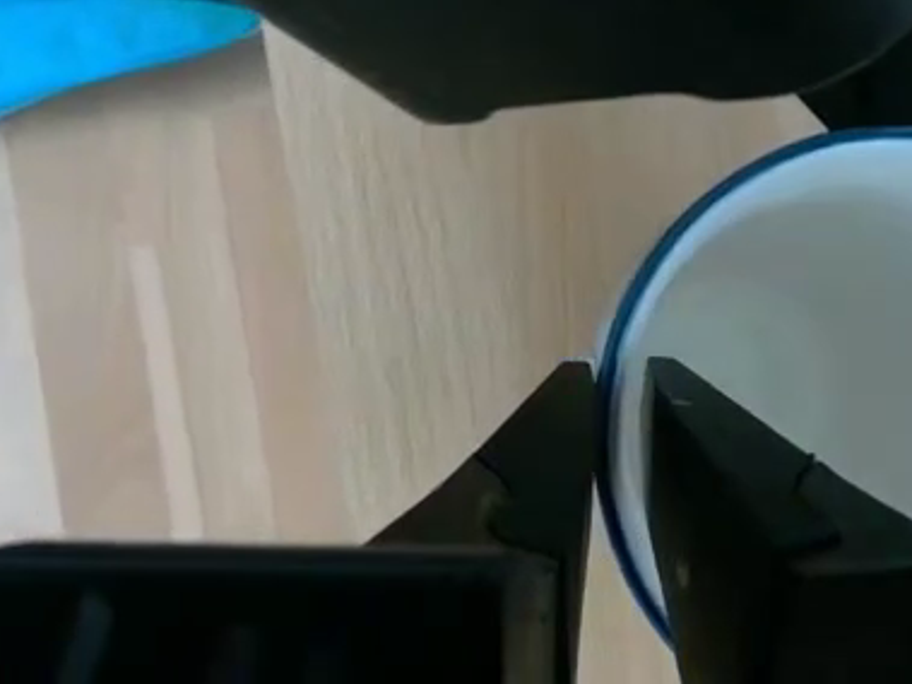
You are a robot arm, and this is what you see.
Q: Does the TCP fall short of the teal cloth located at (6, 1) after 6 inches along its heading?
[A] Yes [B] No
A: [A]
Q: Say the move that gets the fingers lined up with the teal cloth.
[A] 9 inches to the left, 2 inches up [B] 9 inches to the left, 2 inches down [C] 9 inches to the right, 2 inches down [D] 9 inches to the right, 2 inches up
A: [A]
